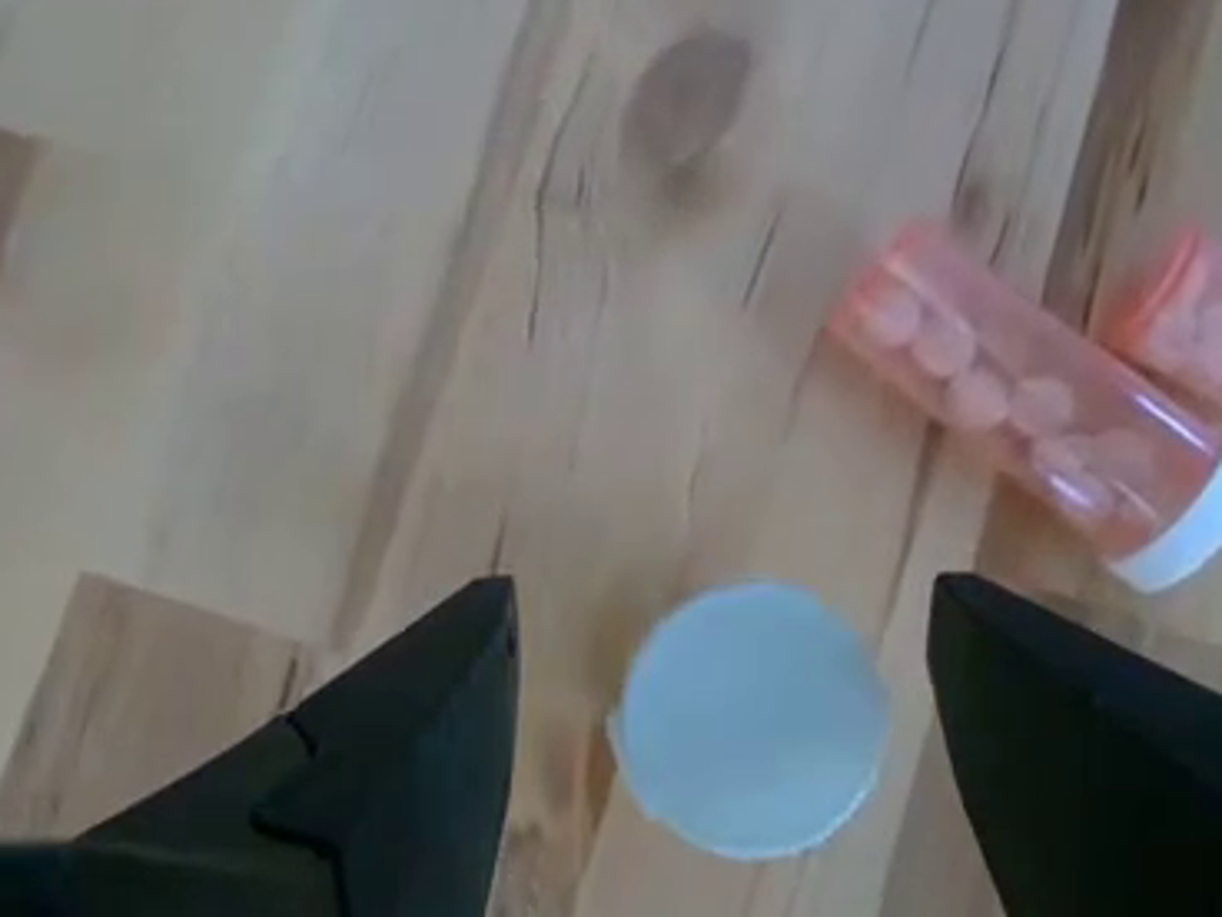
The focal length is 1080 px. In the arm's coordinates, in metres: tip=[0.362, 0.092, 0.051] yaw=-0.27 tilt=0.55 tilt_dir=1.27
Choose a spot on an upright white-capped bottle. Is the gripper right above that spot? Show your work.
Upright white-capped bottle: at (755, 715)
Spot straight below the gripper: (741, 615)
Error right in the image: about 0.002 m
Error up in the image: about -0.010 m
Image right, in the arm's axes = (cos(yaw), sin(yaw)) = (cos(-0.27), sin(-0.27)) = (0.964, -0.267)
Image up, in the arm's axes = (-sin(yaw), cos(yaw)) = (0.267, 0.964)
Move = error right * image right + error up * image up = 0.002 * (0.964, -0.267) + (-0.010) * (0.267, 0.964) = (-0.001, -0.010) m
New position = tip + move = (0.362, 0.092) + (-0.001, -0.010) = (0.361, 0.082) m
Distance to move = sqrt((-0.001)^2 + (-0.010)^2) = 0.010 m
Lined up (within 0.02 m)? 0.010 < 0.02, so yes
